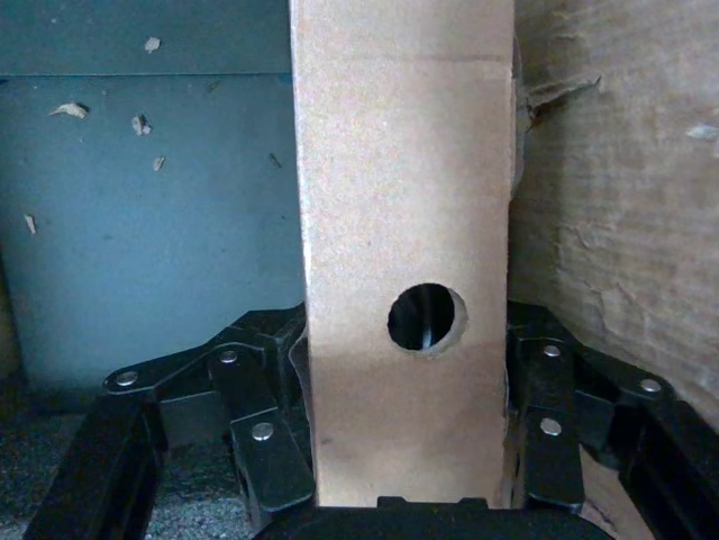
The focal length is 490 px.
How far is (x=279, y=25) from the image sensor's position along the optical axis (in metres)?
0.23

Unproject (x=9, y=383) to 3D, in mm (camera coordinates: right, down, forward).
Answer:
(-195, 63, 279)

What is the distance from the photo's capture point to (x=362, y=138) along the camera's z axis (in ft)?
0.37

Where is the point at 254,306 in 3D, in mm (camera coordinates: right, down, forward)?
(-62, 22, 293)

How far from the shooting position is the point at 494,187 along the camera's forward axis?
116 millimetres

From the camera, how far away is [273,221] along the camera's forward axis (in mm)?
280

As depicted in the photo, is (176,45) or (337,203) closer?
(337,203)

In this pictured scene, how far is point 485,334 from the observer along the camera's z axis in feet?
0.39

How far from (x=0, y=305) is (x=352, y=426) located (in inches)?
9.66

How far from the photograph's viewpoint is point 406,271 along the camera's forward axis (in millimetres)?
117

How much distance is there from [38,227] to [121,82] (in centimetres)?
8.9

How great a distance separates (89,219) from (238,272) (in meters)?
0.08

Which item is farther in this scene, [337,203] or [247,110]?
[247,110]

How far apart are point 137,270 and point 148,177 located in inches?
2.06

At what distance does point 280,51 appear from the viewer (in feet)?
0.77

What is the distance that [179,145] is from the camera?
10.35 inches

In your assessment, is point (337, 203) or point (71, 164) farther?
point (71, 164)

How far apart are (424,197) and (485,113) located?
2.4cm

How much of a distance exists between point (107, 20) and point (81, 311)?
5.96 inches

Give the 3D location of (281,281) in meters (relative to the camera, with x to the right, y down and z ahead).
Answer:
(-0.045, 0.007, 0.291)

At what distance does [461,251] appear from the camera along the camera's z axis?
0.12 metres
